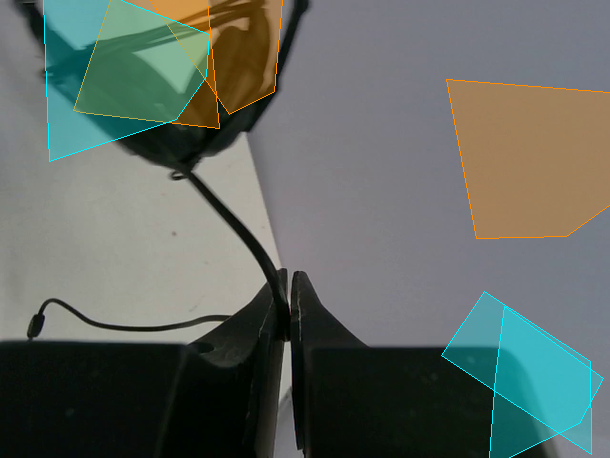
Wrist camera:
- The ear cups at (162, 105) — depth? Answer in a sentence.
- The camera sees the ear cups at (162, 105) at a depth of 23.0 centimetres.
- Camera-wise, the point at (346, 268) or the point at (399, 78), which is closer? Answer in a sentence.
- Of the point at (346, 268) and the point at (399, 78), the shallower in depth is the point at (399, 78).
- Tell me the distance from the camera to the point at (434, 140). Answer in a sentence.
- The point at (434, 140) sits 53.7 centimetres from the camera.
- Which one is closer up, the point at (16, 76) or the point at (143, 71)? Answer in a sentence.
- Looking at the point at (16, 76) and the point at (143, 71), the camera sits closer to the point at (143, 71).
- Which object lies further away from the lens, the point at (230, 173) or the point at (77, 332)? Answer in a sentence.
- Ranking the point at (230, 173) and the point at (77, 332) by depth, the farther comes out as the point at (230, 173).
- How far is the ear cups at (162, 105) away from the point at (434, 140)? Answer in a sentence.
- Measured point to point, the ear cups at (162, 105) and the point at (434, 140) are 41.6 centimetres apart.
